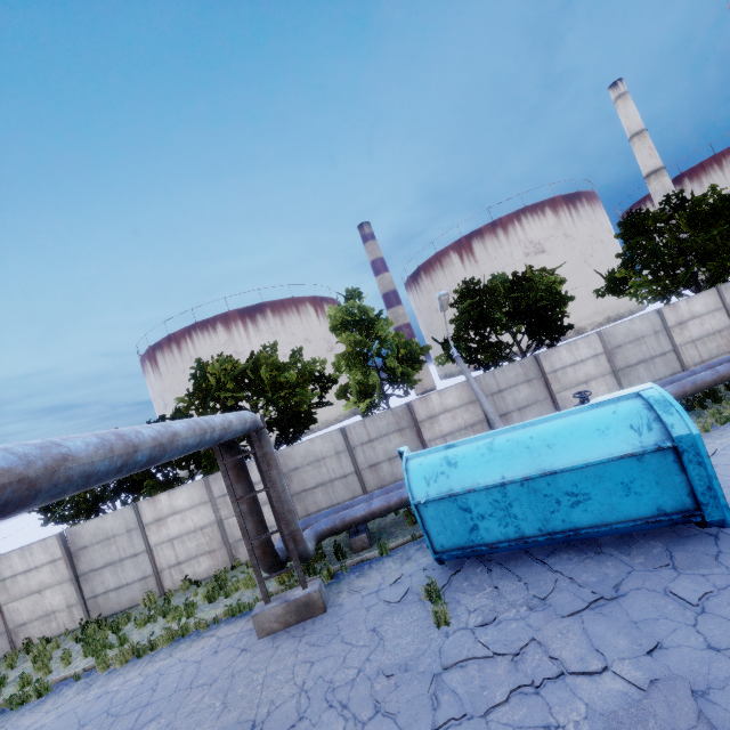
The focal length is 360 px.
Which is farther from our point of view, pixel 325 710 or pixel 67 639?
pixel 67 639

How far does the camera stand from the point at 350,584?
32.4 ft

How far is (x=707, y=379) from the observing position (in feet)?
40.9

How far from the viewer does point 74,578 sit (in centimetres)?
1399

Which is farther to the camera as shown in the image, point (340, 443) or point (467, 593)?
point (340, 443)

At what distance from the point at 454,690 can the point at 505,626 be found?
1462 millimetres

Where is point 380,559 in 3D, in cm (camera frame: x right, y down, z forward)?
(45, 569, 1069)

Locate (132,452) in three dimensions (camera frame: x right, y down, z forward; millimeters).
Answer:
(-2693, 1012, 4234)

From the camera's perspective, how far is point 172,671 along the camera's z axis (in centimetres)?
888

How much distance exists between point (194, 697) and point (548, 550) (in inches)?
321

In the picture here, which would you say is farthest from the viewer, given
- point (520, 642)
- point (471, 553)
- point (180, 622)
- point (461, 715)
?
point (180, 622)

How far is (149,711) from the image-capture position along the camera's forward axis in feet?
25.3

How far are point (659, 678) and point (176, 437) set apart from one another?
7.17 meters

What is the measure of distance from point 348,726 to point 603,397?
768 centimetres

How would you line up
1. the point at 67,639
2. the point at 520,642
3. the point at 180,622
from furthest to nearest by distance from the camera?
the point at 67,639 → the point at 180,622 → the point at 520,642

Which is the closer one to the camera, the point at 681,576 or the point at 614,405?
the point at 681,576

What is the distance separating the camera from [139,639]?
11250mm

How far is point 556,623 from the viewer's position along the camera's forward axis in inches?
240

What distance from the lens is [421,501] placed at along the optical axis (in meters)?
8.24

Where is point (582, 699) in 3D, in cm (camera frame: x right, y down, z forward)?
(285, 439, 479)

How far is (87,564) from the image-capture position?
46.6ft

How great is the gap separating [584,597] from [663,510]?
7.27 ft

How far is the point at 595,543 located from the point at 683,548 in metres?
1.45
